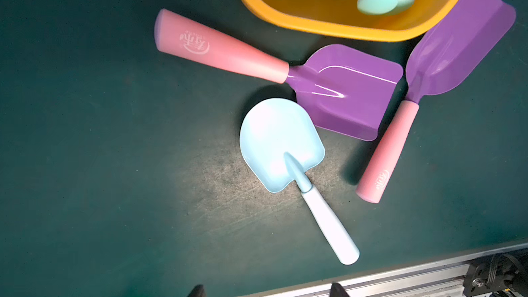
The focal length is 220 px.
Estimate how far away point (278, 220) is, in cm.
26.8
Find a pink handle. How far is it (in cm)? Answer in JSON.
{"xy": [185, 38], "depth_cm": 15.9}
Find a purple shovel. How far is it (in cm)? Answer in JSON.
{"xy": [453, 47], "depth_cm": 21.9}
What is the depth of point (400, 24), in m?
0.167
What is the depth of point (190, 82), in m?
0.197
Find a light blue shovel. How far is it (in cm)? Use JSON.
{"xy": [281, 146], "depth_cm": 22.3}
